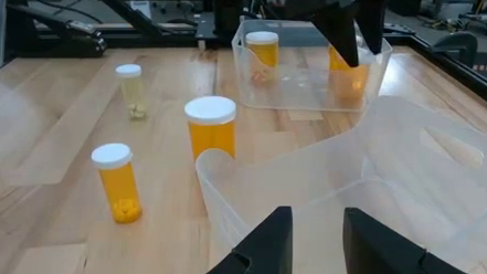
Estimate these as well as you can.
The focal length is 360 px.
### To slide the white cap seen at 210,111 toward the bottle seen at 129,72, which way do I push it, right or left, from the camera's view?
Options: right | left
left

### To make the bottle seen at 129,72 bump the white cap seen at 210,111 by a sideways shove, should the shove go leftward or rightward, as the camera sees it?
Options: rightward | leftward
rightward

